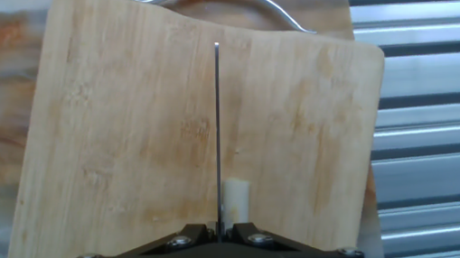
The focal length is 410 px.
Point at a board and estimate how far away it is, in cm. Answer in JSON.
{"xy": [119, 179], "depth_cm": 27.7}
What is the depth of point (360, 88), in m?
0.293
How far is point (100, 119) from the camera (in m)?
0.275
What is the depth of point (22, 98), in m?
0.287
